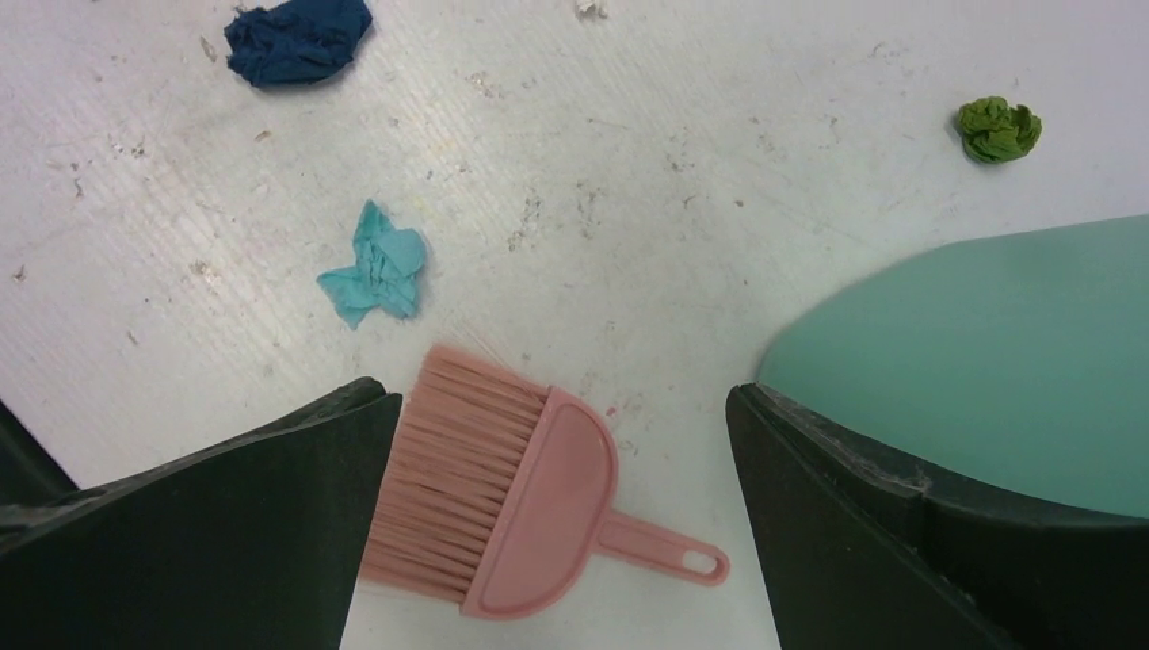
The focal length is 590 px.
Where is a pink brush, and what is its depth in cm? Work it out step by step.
Location: (502, 508)
Opposite edges: (522, 617), (593, 412)
Span in the image = √((593 − 522)² + (617 − 412)²) = 217 px
Real span ≈ 11.1 cm
Depth = focal length × real span / span in the image = 590 × 11.1 / 217 = 30.2 cm
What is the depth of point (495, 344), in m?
0.293
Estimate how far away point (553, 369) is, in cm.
29.9
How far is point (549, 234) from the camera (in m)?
0.295
